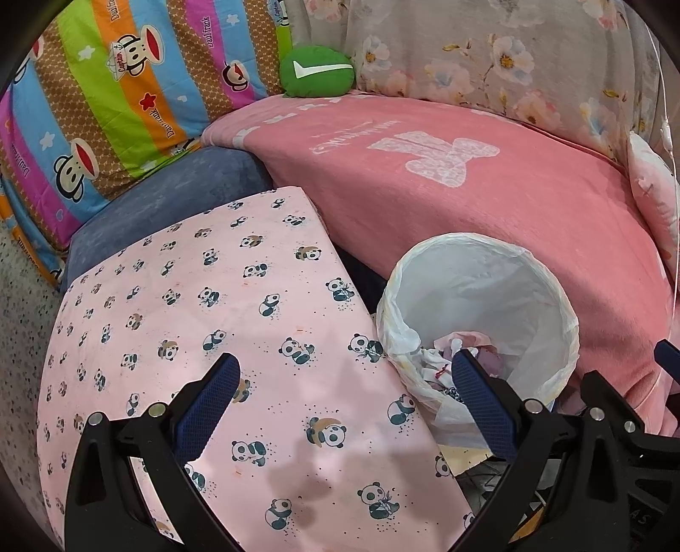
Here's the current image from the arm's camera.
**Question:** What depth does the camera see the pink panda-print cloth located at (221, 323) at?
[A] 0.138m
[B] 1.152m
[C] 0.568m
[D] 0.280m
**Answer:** D

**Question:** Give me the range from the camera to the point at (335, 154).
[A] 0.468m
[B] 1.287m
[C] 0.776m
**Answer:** A

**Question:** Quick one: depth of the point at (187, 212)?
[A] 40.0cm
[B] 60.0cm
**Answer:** B

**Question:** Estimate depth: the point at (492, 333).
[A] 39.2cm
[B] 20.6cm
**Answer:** A

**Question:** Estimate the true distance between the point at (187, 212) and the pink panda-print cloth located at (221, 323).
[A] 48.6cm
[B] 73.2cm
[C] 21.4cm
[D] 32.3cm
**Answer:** A

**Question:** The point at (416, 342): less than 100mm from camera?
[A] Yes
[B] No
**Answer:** B

